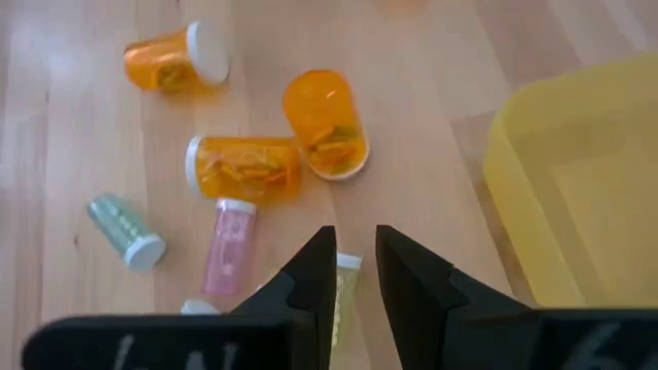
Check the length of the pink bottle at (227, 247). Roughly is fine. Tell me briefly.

A ruler laid along the pink bottle at (227, 247) would read about 6 cm.

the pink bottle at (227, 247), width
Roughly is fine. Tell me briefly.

The pink bottle at (227, 247) measures 3 cm across.

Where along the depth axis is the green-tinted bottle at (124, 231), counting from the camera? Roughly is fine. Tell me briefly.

Measured from the camera, the green-tinted bottle at (124, 231) is 23 cm away.

